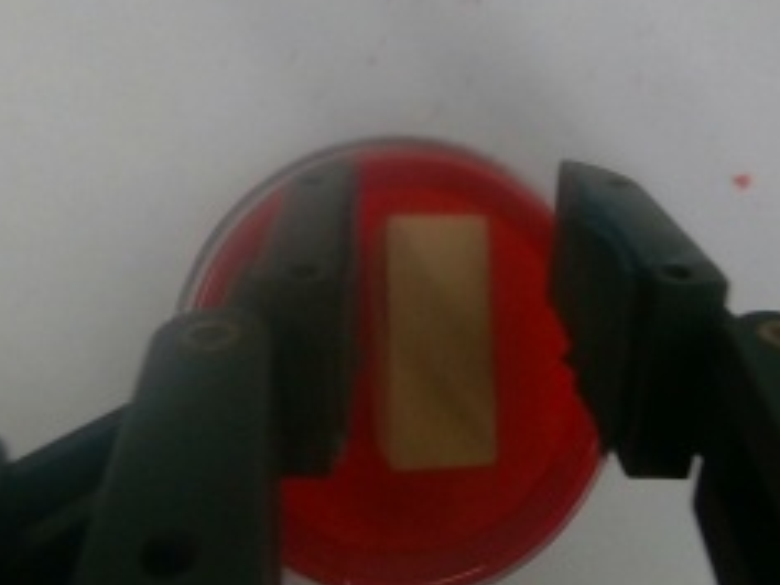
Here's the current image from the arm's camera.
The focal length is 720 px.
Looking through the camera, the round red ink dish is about 0.122 meters away.
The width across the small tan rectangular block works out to 0.019 meters.
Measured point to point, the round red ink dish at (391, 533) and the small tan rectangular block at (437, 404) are 0.023 meters apart.
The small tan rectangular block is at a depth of 0.123 meters.
